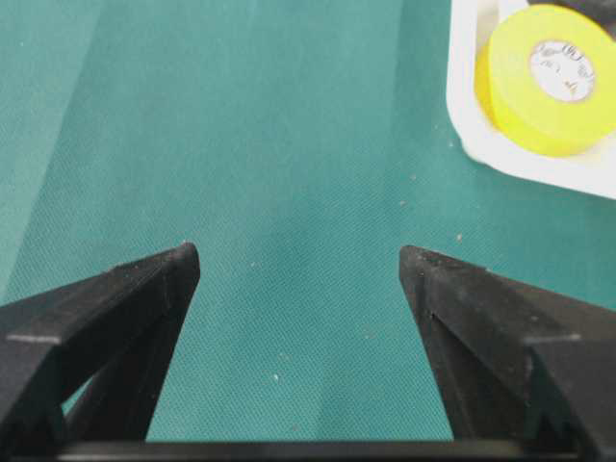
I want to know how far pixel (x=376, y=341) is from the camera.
Around 258 mm.
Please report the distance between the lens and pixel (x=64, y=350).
The camera is 85 mm from pixel (x=64, y=350).
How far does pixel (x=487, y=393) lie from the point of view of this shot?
122 mm.
